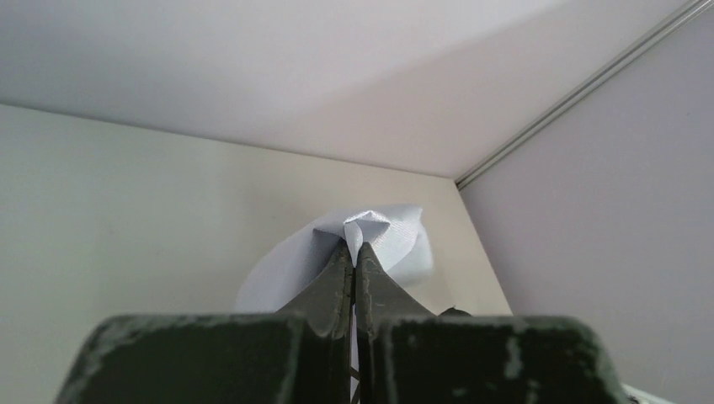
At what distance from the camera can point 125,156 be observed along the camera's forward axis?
0.622m

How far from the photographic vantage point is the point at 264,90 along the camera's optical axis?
665mm

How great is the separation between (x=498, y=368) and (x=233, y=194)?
720 millimetres

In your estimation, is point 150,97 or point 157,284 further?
point 150,97

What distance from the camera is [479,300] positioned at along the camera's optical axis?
943 millimetres

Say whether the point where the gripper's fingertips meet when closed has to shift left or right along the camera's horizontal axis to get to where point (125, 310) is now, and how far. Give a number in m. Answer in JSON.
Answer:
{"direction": "left", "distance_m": 0.329}

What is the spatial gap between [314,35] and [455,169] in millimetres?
681

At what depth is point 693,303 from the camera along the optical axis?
74.2 centimetres

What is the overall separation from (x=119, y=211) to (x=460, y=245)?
2.662 feet

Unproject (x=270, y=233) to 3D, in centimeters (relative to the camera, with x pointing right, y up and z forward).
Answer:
(-17.1, -5.8, 70.2)

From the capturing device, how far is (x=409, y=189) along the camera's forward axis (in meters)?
1.027

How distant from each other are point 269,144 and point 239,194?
0.147 m

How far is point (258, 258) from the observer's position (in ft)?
2.166

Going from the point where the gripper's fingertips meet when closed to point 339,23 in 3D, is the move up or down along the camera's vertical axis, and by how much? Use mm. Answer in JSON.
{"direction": "up", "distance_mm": 311}

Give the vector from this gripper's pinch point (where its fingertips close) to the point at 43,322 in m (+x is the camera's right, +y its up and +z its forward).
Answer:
(-0.396, -0.133, 0.303)

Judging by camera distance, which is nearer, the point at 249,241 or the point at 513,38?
the point at 249,241

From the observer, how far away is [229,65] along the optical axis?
1.964 feet

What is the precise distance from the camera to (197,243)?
24.12 inches

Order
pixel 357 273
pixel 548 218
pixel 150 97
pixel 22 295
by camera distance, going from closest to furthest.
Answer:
pixel 357 273
pixel 22 295
pixel 150 97
pixel 548 218

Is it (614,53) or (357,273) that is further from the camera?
(614,53)

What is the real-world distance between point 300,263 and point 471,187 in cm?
111.8

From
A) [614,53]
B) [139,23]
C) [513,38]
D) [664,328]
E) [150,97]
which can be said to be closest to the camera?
[139,23]

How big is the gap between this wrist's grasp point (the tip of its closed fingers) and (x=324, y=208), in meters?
0.669

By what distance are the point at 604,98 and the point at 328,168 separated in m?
0.709

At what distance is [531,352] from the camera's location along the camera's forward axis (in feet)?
0.102

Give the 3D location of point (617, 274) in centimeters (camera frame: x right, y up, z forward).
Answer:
(61.4, -16.9, 85.1)

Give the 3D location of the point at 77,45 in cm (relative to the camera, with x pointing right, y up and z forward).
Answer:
(-39.5, 22.3, 50.4)
